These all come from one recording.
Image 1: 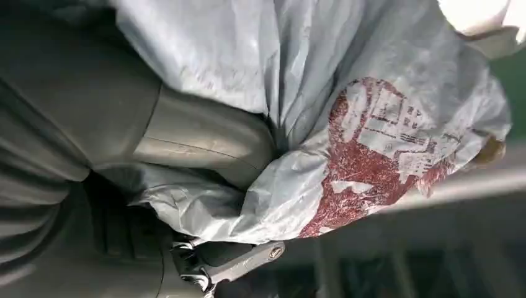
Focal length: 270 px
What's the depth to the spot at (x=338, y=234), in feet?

Roughly 9.7 ft.

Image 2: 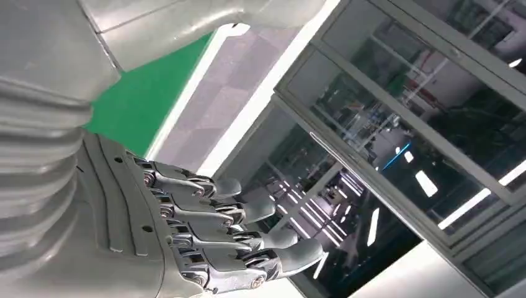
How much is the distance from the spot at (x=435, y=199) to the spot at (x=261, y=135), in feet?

About 6.6 ft apart.

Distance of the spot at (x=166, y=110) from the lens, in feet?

Around 2.8 ft.

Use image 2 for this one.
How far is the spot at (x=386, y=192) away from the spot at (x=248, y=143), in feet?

5.6 ft or so.

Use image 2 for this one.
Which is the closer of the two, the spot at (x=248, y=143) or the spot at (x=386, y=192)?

I'd say the spot at (x=386, y=192).

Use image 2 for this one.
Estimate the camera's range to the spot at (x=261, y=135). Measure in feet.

Maybe 11.0 ft.

